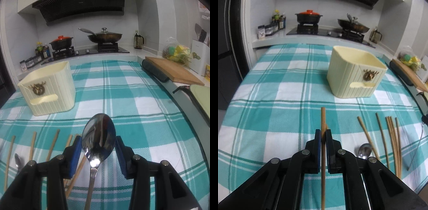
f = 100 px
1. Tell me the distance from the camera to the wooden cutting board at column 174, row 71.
about 0.321m
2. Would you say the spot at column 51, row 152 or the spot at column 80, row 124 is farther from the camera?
the spot at column 80, row 124
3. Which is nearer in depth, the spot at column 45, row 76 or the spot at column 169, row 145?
the spot at column 169, row 145
